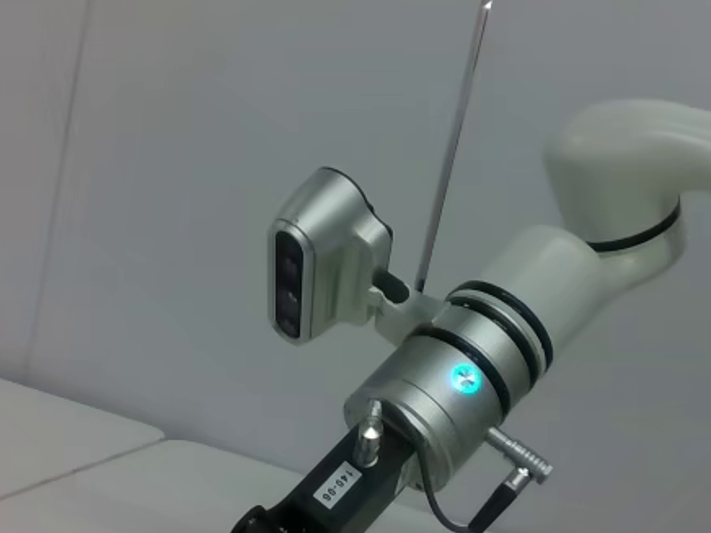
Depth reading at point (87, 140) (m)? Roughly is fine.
0.96 metres
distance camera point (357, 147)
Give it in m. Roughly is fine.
0.89 metres
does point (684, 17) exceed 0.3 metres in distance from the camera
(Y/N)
Y
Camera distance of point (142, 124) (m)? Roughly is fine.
0.94 metres
